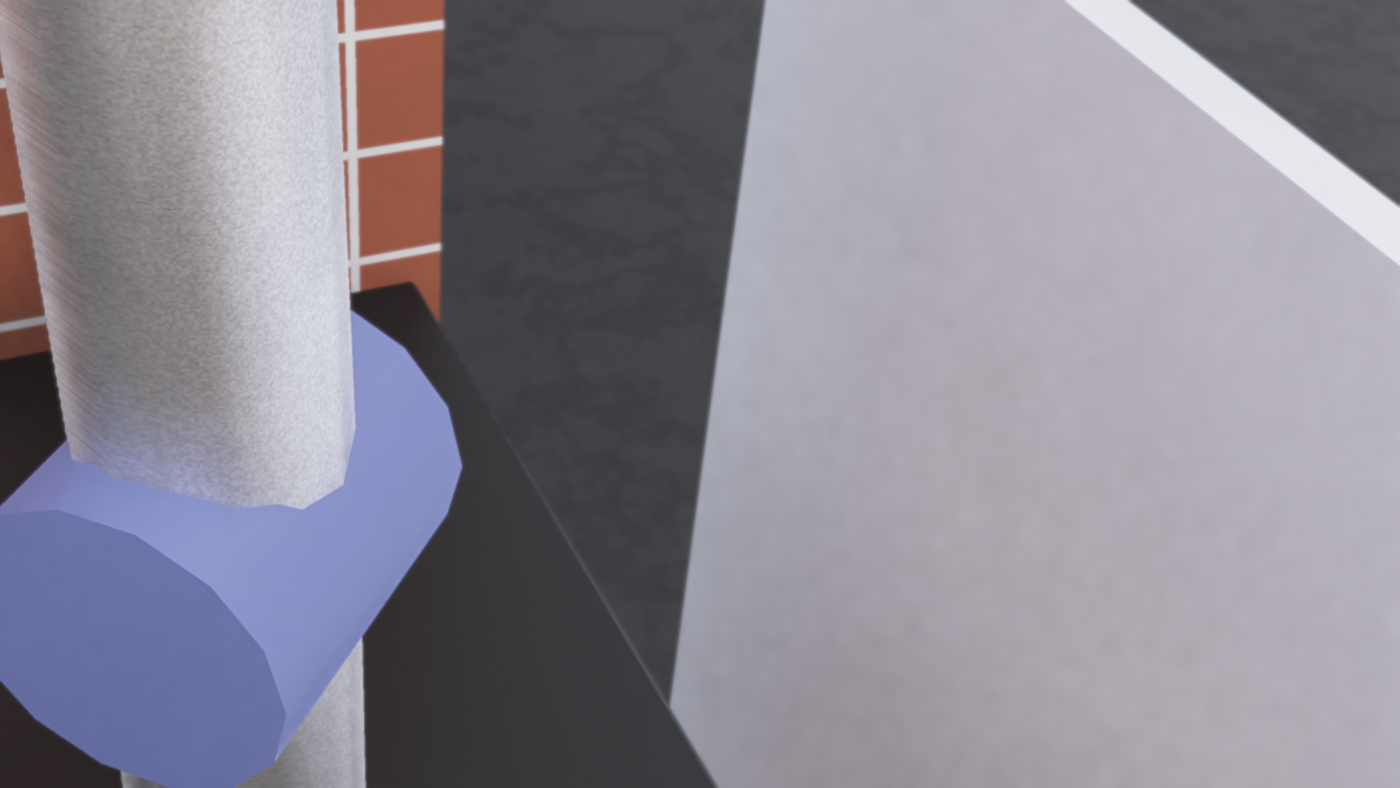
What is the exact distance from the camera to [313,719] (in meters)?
0.363

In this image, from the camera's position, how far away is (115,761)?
0.347 metres

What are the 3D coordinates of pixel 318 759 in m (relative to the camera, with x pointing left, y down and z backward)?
(0.078, 0.075, -0.372)

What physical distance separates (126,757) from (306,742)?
36 millimetres

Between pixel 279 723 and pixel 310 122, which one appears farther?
pixel 279 723

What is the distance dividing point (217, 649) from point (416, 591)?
0.899ft

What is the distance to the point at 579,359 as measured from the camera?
7.178 ft

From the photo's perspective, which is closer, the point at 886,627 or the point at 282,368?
the point at 282,368

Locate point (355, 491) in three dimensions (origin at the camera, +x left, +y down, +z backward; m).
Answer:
(0.064, 0.018, -0.340)

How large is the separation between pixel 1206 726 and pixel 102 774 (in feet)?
1.103

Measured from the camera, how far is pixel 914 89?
2.144ft

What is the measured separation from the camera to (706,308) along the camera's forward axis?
7.527 feet

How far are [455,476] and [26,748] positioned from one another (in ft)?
0.741

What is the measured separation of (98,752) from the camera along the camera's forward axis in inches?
13.68

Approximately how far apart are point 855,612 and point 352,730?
42.3 centimetres

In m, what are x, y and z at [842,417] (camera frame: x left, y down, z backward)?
(-0.059, 0.010, -0.755)

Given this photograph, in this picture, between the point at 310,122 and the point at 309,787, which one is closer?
the point at 310,122

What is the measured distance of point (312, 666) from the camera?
327 mm

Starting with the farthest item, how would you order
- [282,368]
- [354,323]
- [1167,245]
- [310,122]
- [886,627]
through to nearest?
[886,627]
[1167,245]
[354,323]
[282,368]
[310,122]

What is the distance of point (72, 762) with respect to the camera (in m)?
0.523

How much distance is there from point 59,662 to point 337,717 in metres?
0.060

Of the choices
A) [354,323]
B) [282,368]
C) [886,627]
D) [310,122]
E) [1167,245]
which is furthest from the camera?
[886,627]

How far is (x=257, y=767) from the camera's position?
33.3cm
